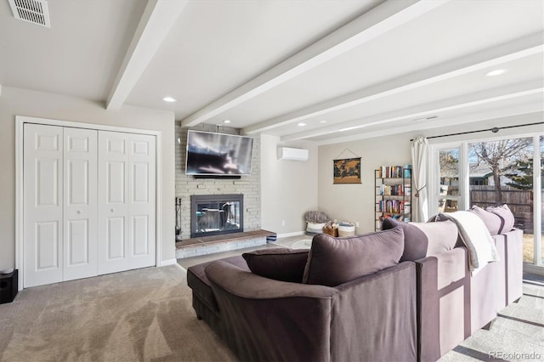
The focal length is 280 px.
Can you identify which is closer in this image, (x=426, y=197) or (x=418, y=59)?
(x=418, y=59)

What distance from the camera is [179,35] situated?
2.09m

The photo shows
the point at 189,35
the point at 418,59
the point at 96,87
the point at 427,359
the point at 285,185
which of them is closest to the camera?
the point at 427,359

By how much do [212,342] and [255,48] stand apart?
236 cm

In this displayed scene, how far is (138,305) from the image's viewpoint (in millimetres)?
2781

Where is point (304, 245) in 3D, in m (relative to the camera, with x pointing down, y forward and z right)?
(1.27, 5.51, 0.65)

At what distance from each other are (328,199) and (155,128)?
14.3ft

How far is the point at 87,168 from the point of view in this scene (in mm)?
3609

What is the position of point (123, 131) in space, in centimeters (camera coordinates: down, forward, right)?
(-69, 385, -205)

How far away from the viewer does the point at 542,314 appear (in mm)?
2574

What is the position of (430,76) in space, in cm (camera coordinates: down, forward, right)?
(-98, 262, 150)

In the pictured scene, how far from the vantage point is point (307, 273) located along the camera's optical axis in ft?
4.99

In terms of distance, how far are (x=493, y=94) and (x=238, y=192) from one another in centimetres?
424

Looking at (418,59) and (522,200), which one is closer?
(418,59)

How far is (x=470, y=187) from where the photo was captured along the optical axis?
4.61 meters

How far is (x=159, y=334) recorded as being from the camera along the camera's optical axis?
2.25m

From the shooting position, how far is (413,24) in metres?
1.92

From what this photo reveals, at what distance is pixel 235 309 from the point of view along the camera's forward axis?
167cm

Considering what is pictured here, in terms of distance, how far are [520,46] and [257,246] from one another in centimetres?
460

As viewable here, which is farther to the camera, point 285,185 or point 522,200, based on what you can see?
point 285,185

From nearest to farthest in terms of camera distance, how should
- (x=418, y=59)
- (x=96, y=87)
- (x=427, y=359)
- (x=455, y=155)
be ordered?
(x=427, y=359)
(x=418, y=59)
(x=96, y=87)
(x=455, y=155)

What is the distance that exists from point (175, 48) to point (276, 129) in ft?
11.1

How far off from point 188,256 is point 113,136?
7.26 ft
